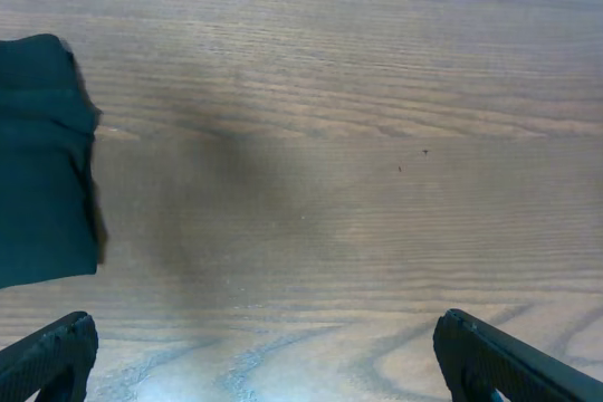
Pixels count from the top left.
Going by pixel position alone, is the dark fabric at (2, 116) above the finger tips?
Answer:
Yes
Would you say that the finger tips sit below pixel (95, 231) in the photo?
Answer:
Yes
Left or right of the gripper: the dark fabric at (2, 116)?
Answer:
Left
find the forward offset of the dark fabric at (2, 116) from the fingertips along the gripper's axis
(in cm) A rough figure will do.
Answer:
21 cm
